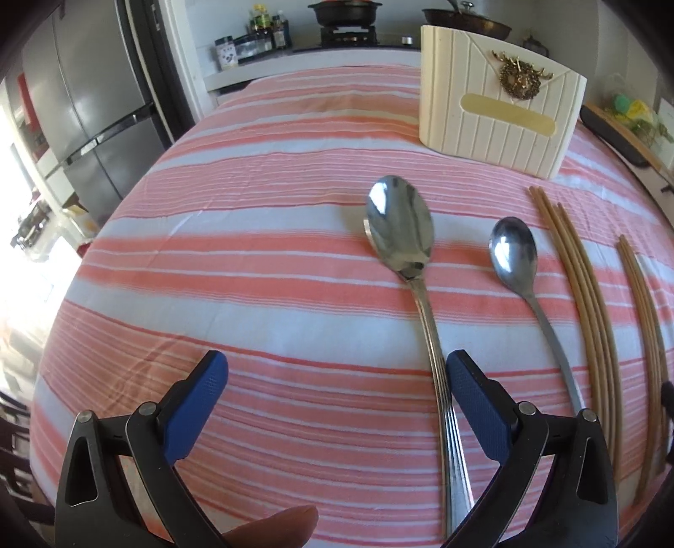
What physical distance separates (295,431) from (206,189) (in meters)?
0.212

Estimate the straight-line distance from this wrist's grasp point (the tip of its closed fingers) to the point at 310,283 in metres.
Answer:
0.036

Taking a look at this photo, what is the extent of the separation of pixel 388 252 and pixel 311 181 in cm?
9.6

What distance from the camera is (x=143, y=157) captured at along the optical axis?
66.3 cm

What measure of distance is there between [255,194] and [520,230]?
0.189 m

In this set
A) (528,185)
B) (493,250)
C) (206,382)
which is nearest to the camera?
(206,382)

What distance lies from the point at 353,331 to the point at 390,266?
4.2cm

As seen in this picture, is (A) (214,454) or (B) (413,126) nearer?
(A) (214,454)

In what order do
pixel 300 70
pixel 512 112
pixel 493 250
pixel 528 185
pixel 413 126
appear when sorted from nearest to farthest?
1. pixel 493 250
2. pixel 512 112
3. pixel 528 185
4. pixel 413 126
5. pixel 300 70

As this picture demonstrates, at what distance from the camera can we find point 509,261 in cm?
12.0

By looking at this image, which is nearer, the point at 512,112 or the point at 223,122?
the point at 512,112

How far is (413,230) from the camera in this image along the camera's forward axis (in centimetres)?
14.1

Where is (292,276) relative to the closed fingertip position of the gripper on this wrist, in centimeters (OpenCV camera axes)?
(-2.3, -3.6, 1.3)

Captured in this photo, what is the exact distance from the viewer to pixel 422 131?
21.5 cm

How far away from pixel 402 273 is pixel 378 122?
21.1cm

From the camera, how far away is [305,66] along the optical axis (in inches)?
19.56

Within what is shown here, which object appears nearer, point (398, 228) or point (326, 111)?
point (398, 228)

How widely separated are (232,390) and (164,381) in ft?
0.143

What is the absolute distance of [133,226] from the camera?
0.197 metres

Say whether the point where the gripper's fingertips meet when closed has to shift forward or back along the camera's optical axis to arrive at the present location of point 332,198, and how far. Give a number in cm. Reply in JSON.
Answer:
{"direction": "forward", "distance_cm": 4.9}

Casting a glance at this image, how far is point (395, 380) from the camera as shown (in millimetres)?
107

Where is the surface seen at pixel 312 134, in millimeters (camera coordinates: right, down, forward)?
(-23, -153, 245)

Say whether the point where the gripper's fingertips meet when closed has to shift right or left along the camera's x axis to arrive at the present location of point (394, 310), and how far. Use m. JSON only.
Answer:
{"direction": "right", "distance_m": 0.030}

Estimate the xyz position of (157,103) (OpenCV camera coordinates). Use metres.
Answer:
(-0.523, -0.518, 0.501)

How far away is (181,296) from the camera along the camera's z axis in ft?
0.468

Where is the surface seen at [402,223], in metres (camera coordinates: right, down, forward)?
(0.038, -0.032, 0.142)

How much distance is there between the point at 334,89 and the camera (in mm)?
355
